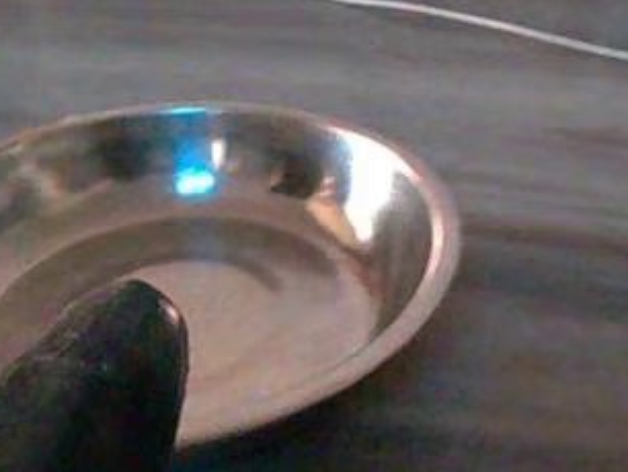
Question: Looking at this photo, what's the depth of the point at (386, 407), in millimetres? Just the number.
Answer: 176

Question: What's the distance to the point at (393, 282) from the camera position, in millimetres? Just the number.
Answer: 202

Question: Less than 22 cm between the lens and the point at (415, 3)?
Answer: No

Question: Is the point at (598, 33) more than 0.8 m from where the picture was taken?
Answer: No

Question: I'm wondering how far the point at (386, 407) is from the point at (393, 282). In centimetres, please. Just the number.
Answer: 3.6

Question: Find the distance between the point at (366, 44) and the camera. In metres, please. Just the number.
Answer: 0.374

